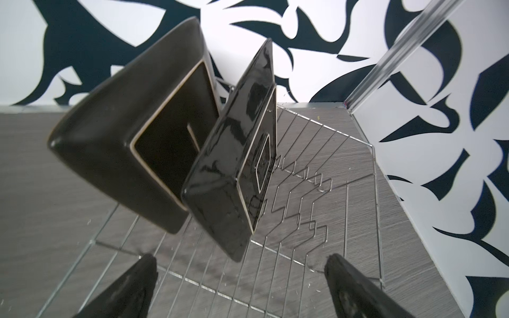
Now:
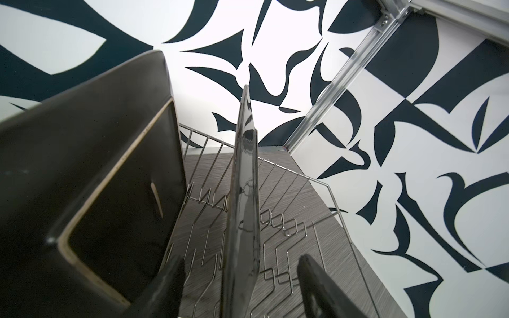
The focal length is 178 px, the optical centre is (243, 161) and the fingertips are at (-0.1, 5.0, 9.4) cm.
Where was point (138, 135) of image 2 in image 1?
[173, 90]
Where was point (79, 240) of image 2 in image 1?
[142, 150]
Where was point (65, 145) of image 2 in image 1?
[132, 96]
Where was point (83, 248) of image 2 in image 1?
[145, 155]
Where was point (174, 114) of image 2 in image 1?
[206, 74]
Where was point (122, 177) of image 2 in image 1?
[164, 118]
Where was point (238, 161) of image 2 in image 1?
[232, 102]
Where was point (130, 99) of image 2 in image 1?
[172, 62]
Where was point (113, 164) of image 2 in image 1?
[158, 108]
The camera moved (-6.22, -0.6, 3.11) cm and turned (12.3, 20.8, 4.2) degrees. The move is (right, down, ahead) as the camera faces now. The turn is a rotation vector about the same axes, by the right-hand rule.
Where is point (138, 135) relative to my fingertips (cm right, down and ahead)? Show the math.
Match in image 1: (173, 90)
Lens distortion: small
Corrected for the turn = (173, 90) rotated by (-12.3, -20.8, -4.2) degrees = (85, 129)
Shift in x = 85 − 138 = -53 px
Pixels from centre = 85 − 243 = -158 px
Depth = (focal length × move right − pixels from centre × move ahead) ÷ shift = (178 × (-6.22) − (-158) × 3.11) ÷ (-53) = (-1107.16 − (-491.38)) ÷ (-53) = -615.78 ÷ (-53) = 11.6 cm
Right of the camera = (x − centre x) × depth ÷ focal length = (138 − 243) × 11.6 ÷ 178 = -6.8 cm
Down from the camera = (y − centre y) × depth ÷ focal length = (135 − 161) × 11.6 ÷ 178 = -1.7 cm
Offset = (right, down, depth) − fingertips = (-6.8, -1.7, 11.6) − (-0.1, 5.0, 9.4) = (-6.7, -6.7, 2.2) cm
Between the fingers? no
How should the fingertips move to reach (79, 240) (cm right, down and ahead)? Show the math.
Match in image 1: (142, 150)
Lens distortion: small
Corrected for the turn = (142, 150) rotated by (-12.3, -20.8, -4.2) degrees = (26, 205)
Shift in x = 26 − 79 = -53 px
Pixels from centre = 26 − 243 = -217 px
Depth = (focal length × move right − pixels from centre × move ahead) ÷ shift = (178 × (-6.22) − (-217) × 3.11) ÷ (-53) = (-1107.16 − (-674.87)) ÷ (-53) = -432.29 ÷ (-53) = 8.2 cm
Right of the camera ≈ -7.5 cm
Down from the camera ≈ 3.4 cm
Offset = (right, down, depth) − fingertips = (-7.5, 3.4, 8.2) − (-0.1, 5.0, 9.4) = (-7.4, -1.6, -1.2) cm
Between the fingers? no
